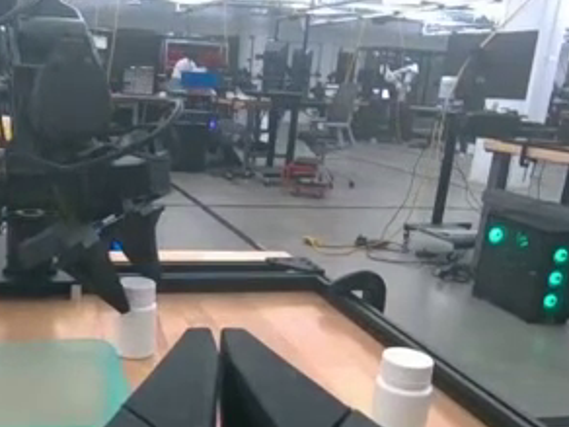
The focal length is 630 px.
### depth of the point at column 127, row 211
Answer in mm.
Estimated at 578 millimeters.

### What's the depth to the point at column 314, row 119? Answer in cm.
That's 558.7 centimeters.

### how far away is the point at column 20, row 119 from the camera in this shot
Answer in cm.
Close to 51.2 centimeters.

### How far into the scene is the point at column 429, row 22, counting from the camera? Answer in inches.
About 223.3 inches.

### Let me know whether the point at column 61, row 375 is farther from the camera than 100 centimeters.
No.

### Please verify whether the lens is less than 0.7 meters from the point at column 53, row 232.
Yes.

